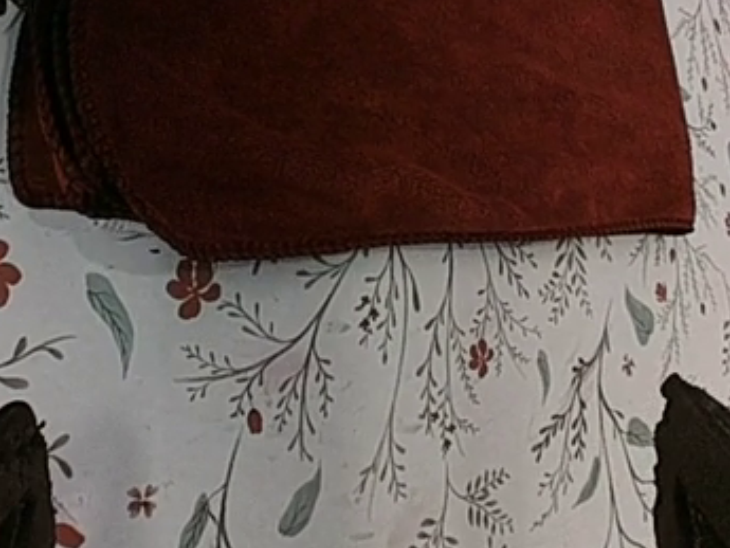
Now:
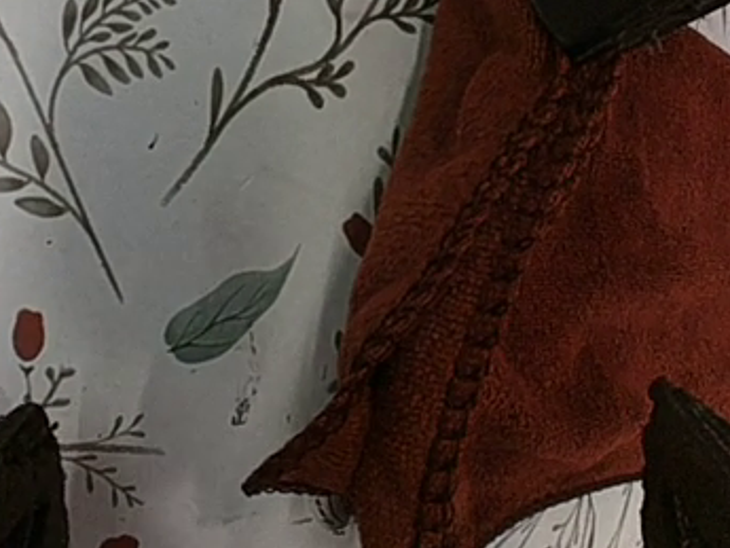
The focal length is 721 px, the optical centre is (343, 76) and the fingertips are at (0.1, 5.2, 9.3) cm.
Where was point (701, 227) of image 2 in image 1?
[459, 38]
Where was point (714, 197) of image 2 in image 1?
[473, 16]
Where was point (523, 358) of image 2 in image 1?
[267, 120]
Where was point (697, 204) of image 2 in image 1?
[451, 20]
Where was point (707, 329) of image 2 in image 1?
[490, 120]
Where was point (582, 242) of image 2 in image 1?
[310, 47]
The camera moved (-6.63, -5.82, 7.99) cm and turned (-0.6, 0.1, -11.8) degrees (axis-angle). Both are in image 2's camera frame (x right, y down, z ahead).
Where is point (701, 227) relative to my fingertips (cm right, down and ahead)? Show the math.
Same point in image 1: (459, 38)
Lens distortion: too large to triangulate
Depth by eye ≈ 21.2 cm
Right of the camera ≈ 11.7 cm
Down from the camera ≈ 4.9 cm
From the fingertips = (right, down, depth) − fingertips = (11.7, 4.9, 21.2) − (0.1, 5.2, 9.3) = (11.6, -0.3, 11.9) cm
Between the fingers? no
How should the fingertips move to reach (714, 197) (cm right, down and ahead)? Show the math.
Same point in image 1: (473, 16)
Lens distortion: too large to triangulate
Depth by eye ≈ 22.2 cm
Right of the camera ≈ 12.7 cm
Down from the camera ≈ 4.1 cm
From the fingertips = (right, down, depth) − fingertips = (12.7, 4.1, 22.2) − (0.1, 5.2, 9.3) = (12.6, -1.1, 12.9) cm
Between the fingers? no
